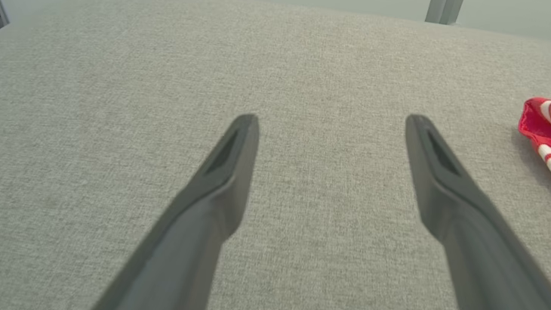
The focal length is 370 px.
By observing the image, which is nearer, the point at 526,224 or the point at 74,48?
the point at 526,224

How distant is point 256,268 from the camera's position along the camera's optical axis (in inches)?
7.54

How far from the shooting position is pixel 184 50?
325 mm

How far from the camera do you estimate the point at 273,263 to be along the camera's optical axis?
193mm

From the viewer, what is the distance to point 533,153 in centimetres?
24.0

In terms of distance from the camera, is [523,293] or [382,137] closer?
[523,293]

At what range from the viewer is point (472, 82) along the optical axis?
299mm

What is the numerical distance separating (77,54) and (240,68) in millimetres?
137

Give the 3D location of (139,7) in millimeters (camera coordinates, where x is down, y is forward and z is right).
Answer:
(-154, 389, -142)

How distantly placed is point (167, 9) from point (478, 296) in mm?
395

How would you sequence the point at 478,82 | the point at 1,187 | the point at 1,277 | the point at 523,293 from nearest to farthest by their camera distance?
the point at 523,293
the point at 1,277
the point at 1,187
the point at 478,82

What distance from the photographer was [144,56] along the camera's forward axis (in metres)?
0.317

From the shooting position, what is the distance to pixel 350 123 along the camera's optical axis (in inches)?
10.19

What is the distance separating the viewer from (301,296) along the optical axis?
0.182 metres

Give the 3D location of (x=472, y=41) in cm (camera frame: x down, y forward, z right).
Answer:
(-11.8, 36.0, 20.8)

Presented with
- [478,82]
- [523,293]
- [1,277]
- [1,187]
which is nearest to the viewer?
[523,293]

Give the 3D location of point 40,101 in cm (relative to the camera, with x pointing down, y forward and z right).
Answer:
(-3.8, 27.4, -16.4)

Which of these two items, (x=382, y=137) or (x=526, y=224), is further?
(x=382, y=137)

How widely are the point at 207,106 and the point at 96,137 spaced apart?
72 millimetres

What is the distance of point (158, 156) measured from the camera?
0.238 metres

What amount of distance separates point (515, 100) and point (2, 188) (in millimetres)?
358

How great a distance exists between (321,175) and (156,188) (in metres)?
0.095

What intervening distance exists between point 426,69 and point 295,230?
20.0cm
